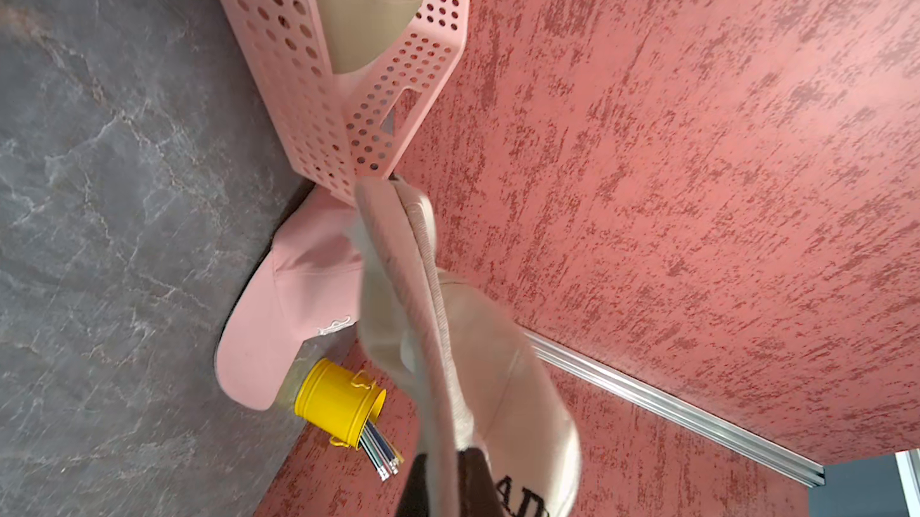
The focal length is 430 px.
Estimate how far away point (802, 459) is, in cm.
84.4
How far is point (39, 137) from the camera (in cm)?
20.7
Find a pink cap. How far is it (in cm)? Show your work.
Position in the image: (298, 301)
Endpoints: (251, 278), (340, 328)
Span in the image = sqrt((340 - 251)^2 + (328 - 278)^2) = 102 px
Real span: about 10.8 cm
Depth = focal length * real span / span in the image = 430 * 10.8 / 102 = 45.5 cm
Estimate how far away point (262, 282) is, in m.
0.425
